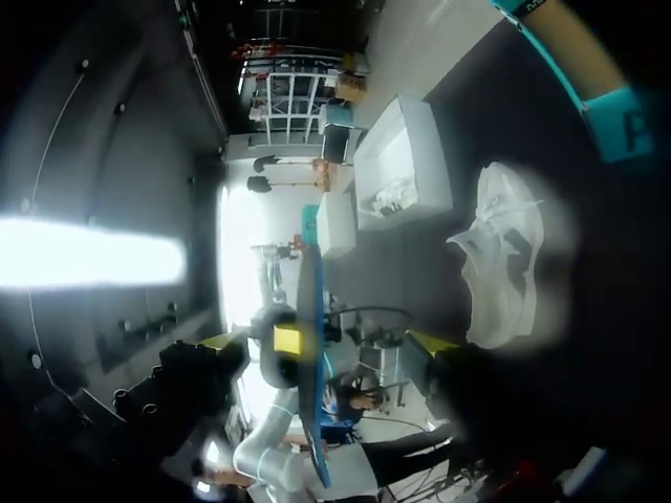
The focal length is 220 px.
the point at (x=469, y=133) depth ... 34 cm
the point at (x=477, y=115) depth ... 30 cm
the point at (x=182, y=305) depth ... 369 cm
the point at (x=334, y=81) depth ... 250 cm
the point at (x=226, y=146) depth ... 442 cm
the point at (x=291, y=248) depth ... 176 cm
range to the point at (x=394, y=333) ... 72 cm
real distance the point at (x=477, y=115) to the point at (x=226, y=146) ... 542 cm
